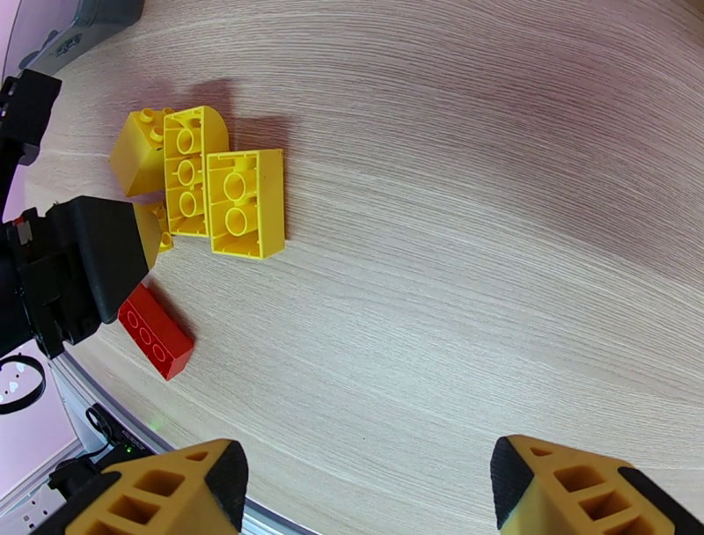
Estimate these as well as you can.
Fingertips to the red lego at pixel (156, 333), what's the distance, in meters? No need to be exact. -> 0.19
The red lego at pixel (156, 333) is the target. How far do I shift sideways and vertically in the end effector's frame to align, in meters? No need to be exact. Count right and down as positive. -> [-0.14, 0.05]
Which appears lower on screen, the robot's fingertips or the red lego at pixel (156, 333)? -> the robot's fingertips
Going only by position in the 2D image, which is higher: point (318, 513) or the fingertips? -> the fingertips
